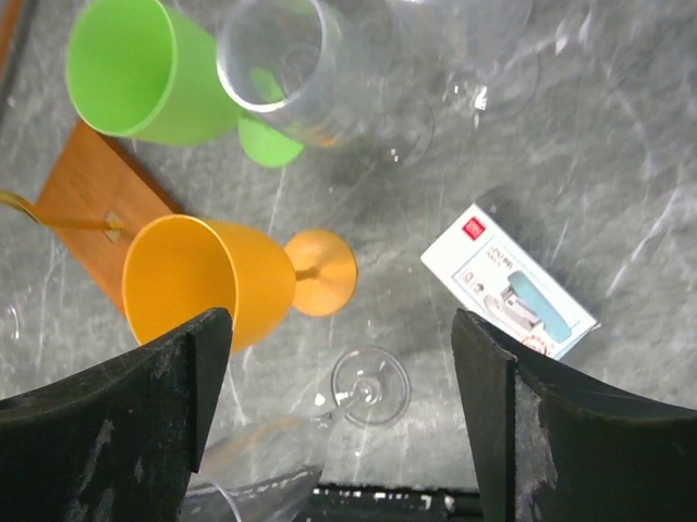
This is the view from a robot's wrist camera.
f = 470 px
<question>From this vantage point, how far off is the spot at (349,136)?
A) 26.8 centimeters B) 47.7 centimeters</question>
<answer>A</answer>
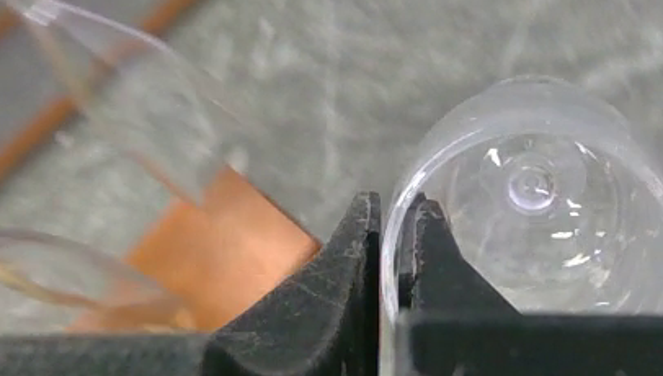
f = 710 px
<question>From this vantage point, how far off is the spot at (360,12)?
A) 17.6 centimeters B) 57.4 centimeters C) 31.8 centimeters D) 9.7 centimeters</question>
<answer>B</answer>
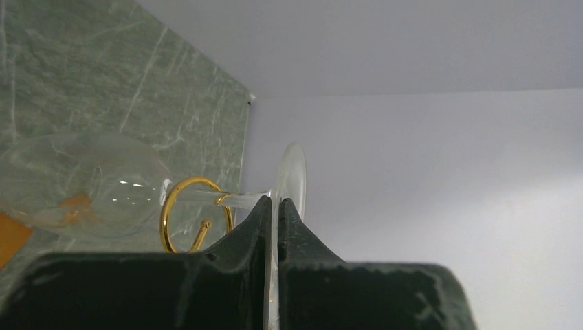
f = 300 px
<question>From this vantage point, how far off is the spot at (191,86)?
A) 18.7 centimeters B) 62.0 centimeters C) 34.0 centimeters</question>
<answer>B</answer>
